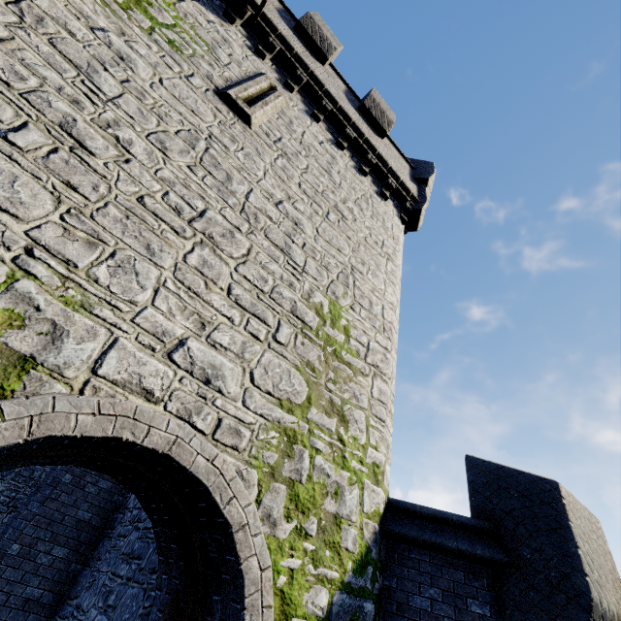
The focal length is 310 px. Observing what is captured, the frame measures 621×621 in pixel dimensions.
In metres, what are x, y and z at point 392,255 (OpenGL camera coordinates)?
(2.19, 1.46, -8.28)

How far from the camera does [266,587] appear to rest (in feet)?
9.15

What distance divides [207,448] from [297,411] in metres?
1.33

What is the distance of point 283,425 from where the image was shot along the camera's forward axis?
378 cm

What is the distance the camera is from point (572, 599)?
11.0 ft

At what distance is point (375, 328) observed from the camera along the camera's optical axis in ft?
20.2

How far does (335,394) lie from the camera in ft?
15.1

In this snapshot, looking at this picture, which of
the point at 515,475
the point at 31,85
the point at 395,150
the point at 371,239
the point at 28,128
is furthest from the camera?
the point at 395,150

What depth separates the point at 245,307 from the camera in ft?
13.7

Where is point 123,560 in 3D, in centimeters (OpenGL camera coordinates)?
(-358, -479, -595)

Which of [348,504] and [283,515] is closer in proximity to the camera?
[283,515]

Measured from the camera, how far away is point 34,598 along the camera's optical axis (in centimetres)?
684

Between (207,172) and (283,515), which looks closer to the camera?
(283,515)

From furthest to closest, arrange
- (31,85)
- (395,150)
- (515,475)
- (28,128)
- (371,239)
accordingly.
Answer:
1. (395,150)
2. (371,239)
3. (515,475)
4. (31,85)
5. (28,128)

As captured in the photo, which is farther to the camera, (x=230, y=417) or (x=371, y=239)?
(x=371, y=239)

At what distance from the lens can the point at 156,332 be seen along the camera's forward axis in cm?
324

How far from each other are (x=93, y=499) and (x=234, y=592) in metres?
7.77

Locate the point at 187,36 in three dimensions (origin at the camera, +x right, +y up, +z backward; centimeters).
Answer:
(-242, 540, -611)

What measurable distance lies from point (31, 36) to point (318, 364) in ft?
17.9

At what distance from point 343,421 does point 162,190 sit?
402 centimetres

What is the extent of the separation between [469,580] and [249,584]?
9.89ft

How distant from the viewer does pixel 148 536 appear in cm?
579

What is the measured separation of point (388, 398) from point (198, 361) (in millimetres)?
3511
